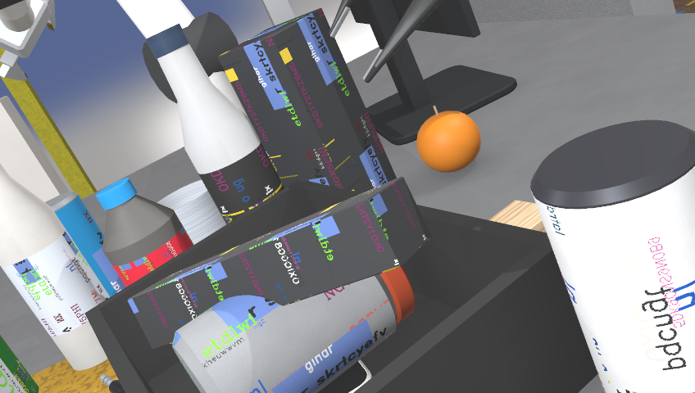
| the monitor at x=407, y=78/the jar at x=292, y=336 farther from lens | monitor |
| camera-to-box at x=307, y=106 distance (centimetres) | 57.1 |
| the spot at pixel x=212, y=170 depth (from camera) (centimetres) | 54.9 |
| spatial distance the box at x=307, y=106 to the monitor at x=407, y=78 (centimetres) | 30.4 |
| distance camera to the plug at x=112, y=384 (centimetres) | 52.2 |
| the spot at pixel x=507, y=354 depth estimate (centimetres) | 30.0 |
| Distance (the plug at x=112, y=384, the jar at x=292, y=336) (centimetres) | 23.1 |
